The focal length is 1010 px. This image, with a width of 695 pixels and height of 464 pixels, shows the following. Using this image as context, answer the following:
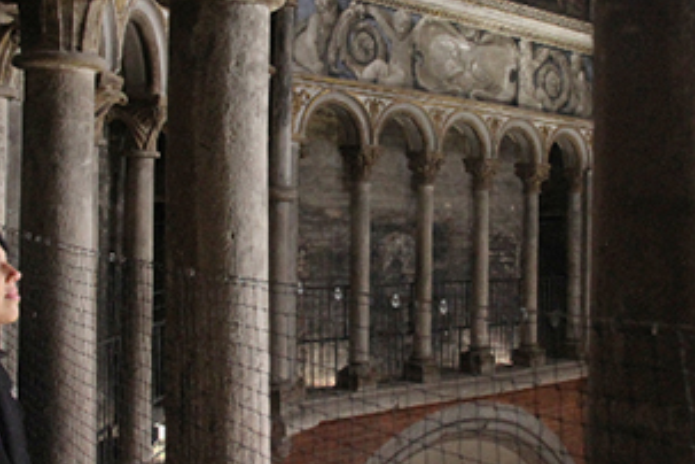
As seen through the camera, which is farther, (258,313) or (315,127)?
(315,127)

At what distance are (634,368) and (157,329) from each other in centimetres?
877

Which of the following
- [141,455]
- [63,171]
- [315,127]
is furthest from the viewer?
[315,127]

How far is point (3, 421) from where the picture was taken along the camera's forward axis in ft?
8.16

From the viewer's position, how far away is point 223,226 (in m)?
3.51

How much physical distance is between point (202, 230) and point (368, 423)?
746 centimetres

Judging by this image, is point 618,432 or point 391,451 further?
point 391,451

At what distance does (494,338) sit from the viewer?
14.6 m

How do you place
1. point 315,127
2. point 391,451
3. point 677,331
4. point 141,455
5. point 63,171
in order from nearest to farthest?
point 677,331
point 63,171
point 141,455
point 391,451
point 315,127

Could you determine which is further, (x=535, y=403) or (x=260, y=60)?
(x=535, y=403)

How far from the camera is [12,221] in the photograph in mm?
7126

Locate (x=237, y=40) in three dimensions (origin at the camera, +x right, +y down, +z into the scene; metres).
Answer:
(-0.39, -0.68, 3.54)

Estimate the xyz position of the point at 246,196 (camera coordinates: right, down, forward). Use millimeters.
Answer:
(-354, -126, 3552)

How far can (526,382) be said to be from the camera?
1274 centimetres

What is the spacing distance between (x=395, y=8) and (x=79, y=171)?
23.1 feet

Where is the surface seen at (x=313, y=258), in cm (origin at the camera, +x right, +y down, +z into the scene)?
(-44, 34, 1310)

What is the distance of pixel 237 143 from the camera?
3523mm

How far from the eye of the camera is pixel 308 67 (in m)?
10.8

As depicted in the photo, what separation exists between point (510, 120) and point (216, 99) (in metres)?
10.2

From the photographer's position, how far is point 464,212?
15.1 m

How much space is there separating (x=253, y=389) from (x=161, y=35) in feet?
20.0

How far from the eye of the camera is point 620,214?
2032 mm

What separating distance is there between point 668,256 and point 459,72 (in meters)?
10.9
